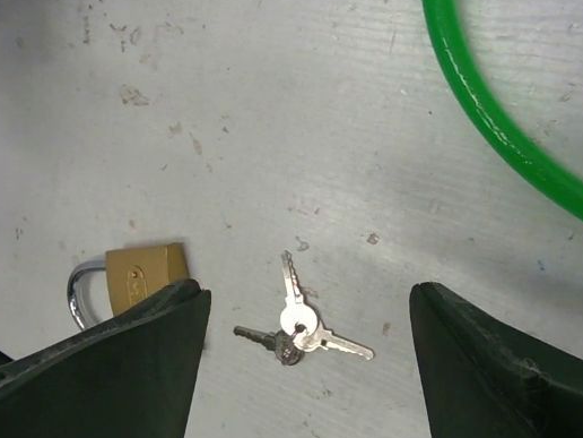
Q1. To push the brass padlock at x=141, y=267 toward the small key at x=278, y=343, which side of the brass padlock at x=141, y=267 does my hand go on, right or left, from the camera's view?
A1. left

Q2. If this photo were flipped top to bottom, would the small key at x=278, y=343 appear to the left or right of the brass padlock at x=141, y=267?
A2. right

